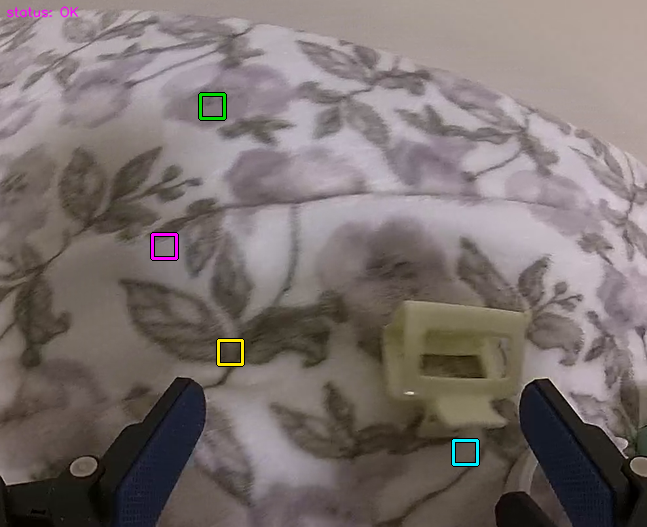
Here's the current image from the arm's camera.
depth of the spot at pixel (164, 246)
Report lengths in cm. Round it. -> 16 cm.
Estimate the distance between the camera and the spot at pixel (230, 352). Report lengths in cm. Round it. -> 15 cm.
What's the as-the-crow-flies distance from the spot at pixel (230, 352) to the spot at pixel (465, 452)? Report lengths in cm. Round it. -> 10 cm.
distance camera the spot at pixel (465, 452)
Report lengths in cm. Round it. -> 14 cm.
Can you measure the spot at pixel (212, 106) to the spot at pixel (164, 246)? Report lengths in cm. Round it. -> 9 cm.
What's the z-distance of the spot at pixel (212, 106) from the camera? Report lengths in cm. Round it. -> 21 cm.
